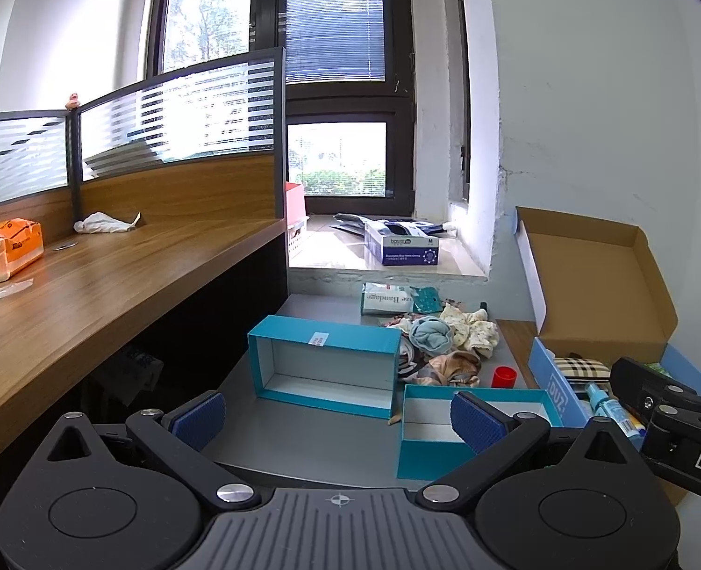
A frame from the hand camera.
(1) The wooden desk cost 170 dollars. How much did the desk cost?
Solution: The desk cost 170 dollars.
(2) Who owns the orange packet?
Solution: Can't tell from the photo.
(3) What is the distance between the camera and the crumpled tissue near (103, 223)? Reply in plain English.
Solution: The picture puts the crumpled tissue near (103, 223) at a depth of 65.1 cm.
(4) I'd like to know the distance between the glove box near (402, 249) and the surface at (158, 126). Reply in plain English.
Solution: As the crow flies, the glove box near (402, 249) to the surface at (158, 126) is 60.5 cm.
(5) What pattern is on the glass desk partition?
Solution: The glass partition has horizontal stripes.
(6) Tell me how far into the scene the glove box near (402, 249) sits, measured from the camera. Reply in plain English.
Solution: The z-distance from the camera to the glove box near (402, 249) is 73.3 cm.
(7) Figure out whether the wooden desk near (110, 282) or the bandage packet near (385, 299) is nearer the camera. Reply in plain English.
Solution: Comparing the bandage packet near (385, 299) with the wooden desk near (110, 282), the nearer to the camera is the wooden desk.
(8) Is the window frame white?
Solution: No, the window frame is dark, not white.
